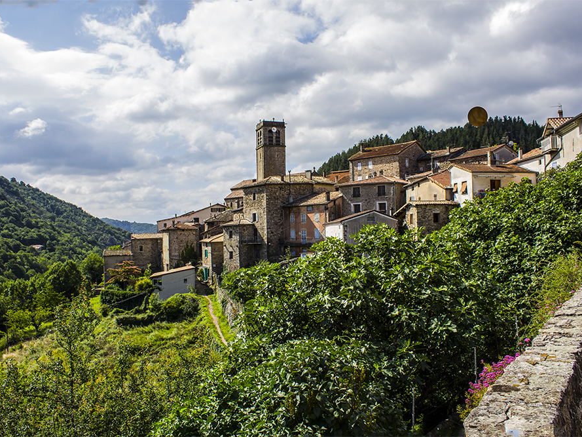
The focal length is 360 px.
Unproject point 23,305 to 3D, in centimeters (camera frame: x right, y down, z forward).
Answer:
(-3573, 1164, 4712)

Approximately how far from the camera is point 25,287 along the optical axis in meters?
52.3

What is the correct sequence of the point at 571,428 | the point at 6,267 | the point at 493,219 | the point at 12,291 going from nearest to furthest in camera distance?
1. the point at 571,428
2. the point at 493,219
3. the point at 12,291
4. the point at 6,267

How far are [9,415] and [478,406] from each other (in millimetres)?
11863

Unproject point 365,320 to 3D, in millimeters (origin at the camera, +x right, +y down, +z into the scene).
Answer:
(1477, 2027, 7212)

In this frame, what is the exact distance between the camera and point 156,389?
536 inches

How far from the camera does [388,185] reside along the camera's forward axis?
36174 mm

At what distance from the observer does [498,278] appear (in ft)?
34.5

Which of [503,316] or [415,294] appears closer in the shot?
[415,294]

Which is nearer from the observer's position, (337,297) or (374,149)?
(337,297)

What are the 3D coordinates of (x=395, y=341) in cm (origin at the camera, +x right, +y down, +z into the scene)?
(190, 223, 665)

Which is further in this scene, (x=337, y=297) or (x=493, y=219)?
(x=493, y=219)

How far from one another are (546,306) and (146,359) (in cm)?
2033

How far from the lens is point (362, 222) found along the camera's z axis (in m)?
30.2

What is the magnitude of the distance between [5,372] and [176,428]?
395 inches

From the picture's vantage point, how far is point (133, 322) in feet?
109

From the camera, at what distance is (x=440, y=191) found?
30480 millimetres

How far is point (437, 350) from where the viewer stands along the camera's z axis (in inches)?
286

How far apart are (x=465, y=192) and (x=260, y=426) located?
91.4ft

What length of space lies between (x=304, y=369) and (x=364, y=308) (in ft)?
7.14

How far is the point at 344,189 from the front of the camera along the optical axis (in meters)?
37.4

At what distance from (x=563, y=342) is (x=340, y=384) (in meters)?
2.68

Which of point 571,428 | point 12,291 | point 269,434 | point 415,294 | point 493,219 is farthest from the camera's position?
point 12,291
